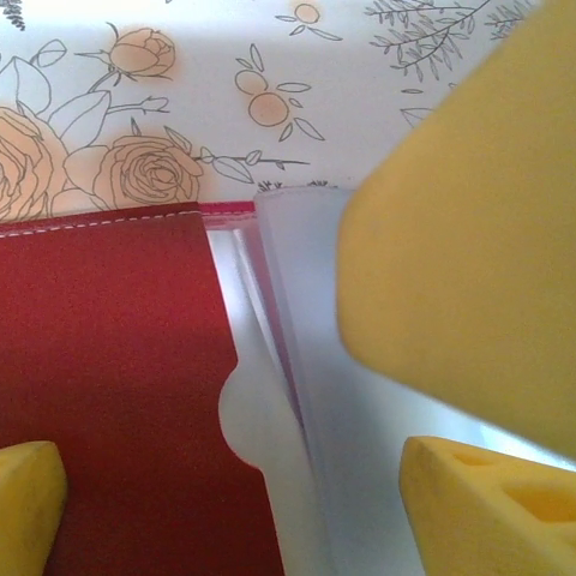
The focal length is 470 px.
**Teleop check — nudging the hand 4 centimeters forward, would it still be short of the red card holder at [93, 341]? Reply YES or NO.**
NO.

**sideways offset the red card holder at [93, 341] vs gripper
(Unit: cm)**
3.0 centimeters to the left.

